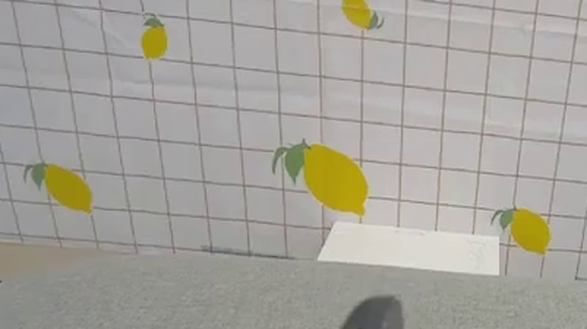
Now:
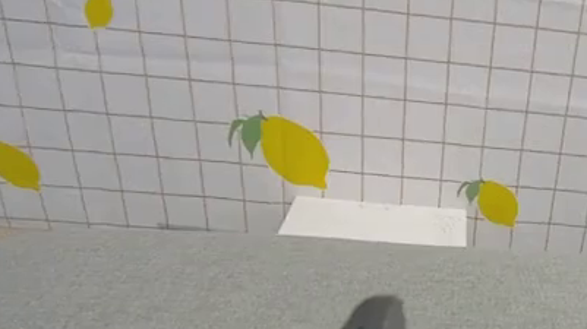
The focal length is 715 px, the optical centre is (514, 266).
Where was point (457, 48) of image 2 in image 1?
[494, 81]
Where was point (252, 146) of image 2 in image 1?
[294, 173]
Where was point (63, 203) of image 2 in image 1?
[112, 225]
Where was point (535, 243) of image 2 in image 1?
[566, 271]
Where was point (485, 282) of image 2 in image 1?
[527, 312]
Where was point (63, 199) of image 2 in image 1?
[112, 221]
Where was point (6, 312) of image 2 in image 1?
out of view
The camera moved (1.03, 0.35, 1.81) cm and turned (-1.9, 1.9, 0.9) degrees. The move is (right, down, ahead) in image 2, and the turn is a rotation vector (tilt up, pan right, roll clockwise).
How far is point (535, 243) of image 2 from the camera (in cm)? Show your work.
Match in image 1: (566, 271)
Lens distortion: small
Corrected for the turn = (566, 271) rotated by (1.9, -1.9, -0.9) degrees = (542, 247)
Shift in x = 542 - 535 = 7 px, too small to triangulate
Depth ≈ 98.0 cm
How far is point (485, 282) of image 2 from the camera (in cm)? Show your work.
Match in image 1: (527, 312)
Lens distortion: small
Corrected for the turn = (527, 312) rotated by (1.9, -1.9, -0.9) degrees = (504, 288)
Shift in x = 504 - 485 = 19 px
Pixels from centre = 504 - 514 = -10 px
Depth = (focal length × move right - pixels from centre × move ahead) / shift = (715 × 1.03 - (-10) × 1.81) / 19 = (736.45 - (-18.1)) / 19 = 754.55 / 19 = 39.7 cm
